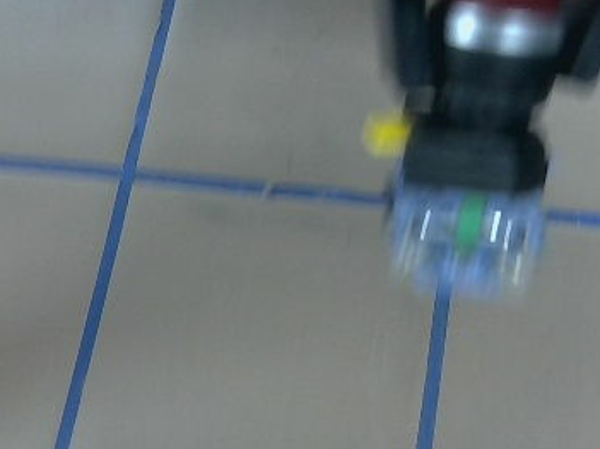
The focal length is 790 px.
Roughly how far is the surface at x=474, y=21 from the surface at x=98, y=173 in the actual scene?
14.6 inches
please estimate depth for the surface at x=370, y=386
20.2 inches
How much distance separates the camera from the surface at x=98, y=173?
23.3 inches
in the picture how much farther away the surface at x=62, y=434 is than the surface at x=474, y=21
10.1 inches
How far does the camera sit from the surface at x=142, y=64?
23.9 inches
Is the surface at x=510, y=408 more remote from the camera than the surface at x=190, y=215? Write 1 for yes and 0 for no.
0
